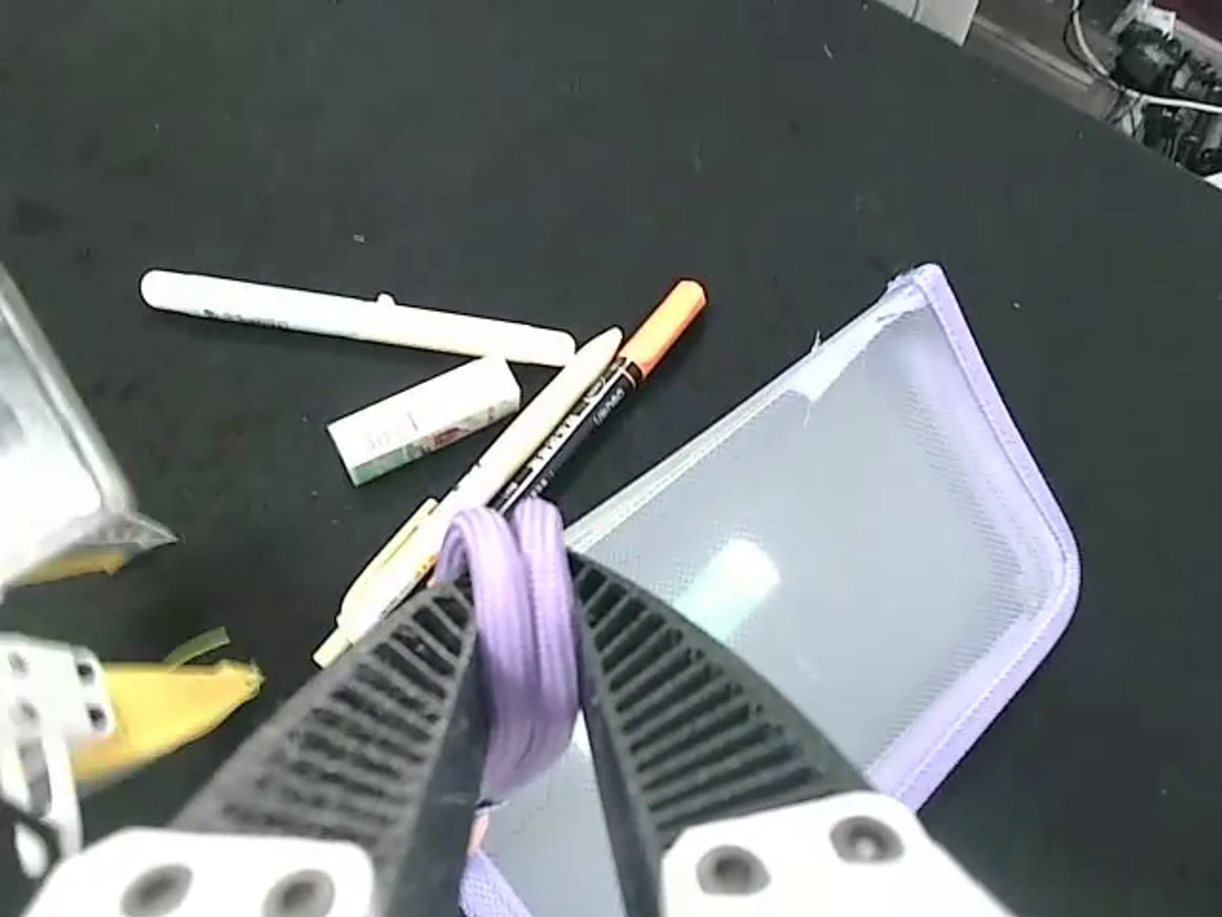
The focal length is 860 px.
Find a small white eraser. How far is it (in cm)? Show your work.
Pixel: (388, 434)
Edges: (340, 456), (512, 378)
Apparent size = sqrt((512 - 340)^2 + (456 - 378)^2) = 189 px
True size ≈ 5.9 cm
Distance = focal length * true size / apparent size = 860 * 5.9 / 189 = 26.8 cm
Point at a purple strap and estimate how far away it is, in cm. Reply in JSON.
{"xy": [520, 564], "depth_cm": 12.3}
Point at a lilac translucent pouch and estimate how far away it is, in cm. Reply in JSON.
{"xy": [863, 530], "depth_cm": 28.7}
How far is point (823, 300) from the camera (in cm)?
31.7
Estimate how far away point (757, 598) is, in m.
0.275
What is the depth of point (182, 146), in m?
0.324
